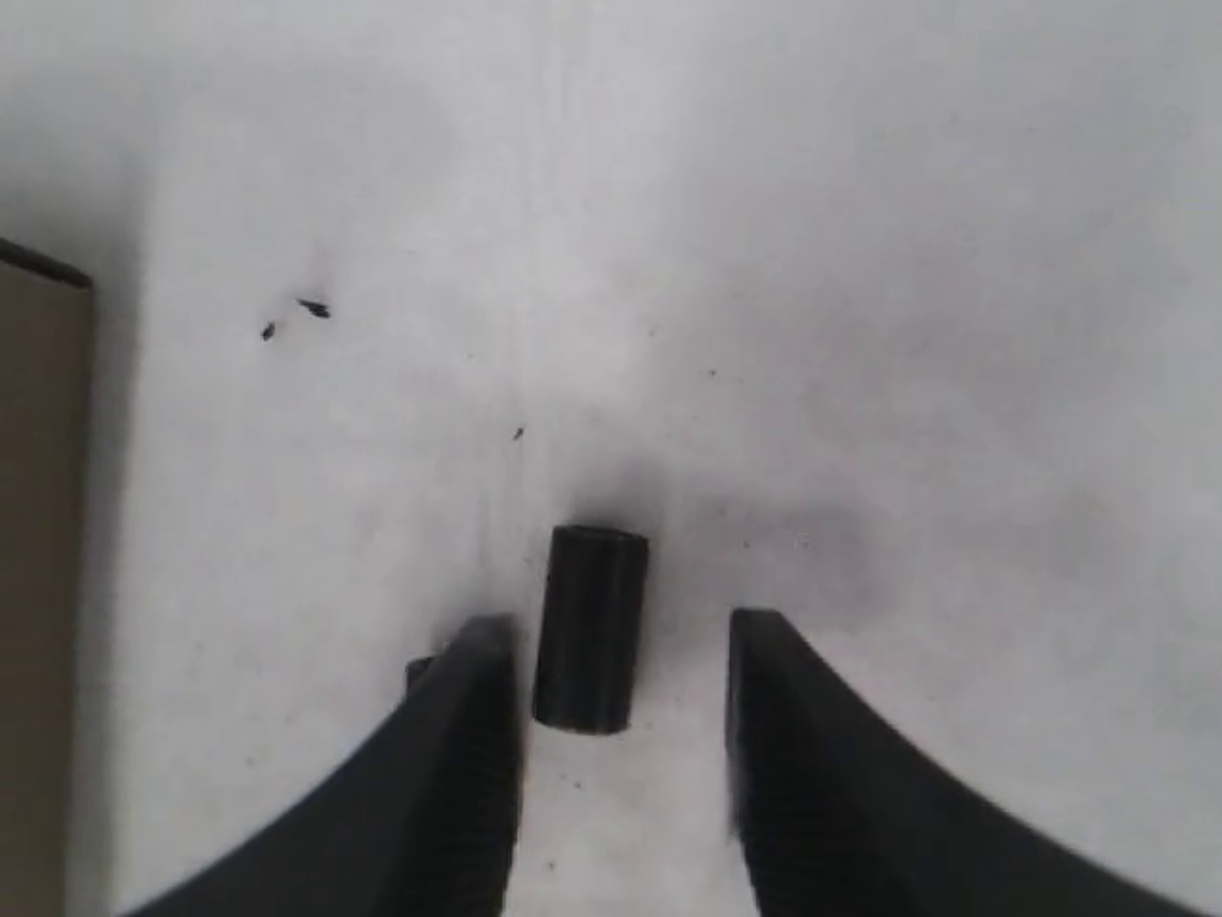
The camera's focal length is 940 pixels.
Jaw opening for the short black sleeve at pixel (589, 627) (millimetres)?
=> I'd put it at 18 mm.
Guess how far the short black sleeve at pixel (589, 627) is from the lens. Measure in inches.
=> Roughly 6.3 in from the viewpoint.
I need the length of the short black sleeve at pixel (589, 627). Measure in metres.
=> I'd say 0.034 m.
